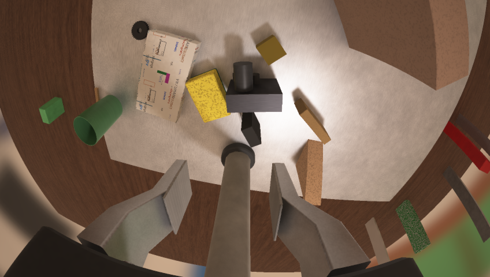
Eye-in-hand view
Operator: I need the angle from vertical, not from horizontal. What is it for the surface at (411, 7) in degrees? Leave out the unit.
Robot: 0
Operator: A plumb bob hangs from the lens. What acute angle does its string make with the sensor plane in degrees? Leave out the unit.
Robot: 55
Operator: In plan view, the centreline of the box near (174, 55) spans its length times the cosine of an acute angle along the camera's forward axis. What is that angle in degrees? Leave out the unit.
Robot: 20
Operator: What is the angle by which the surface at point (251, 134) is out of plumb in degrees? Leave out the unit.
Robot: 90
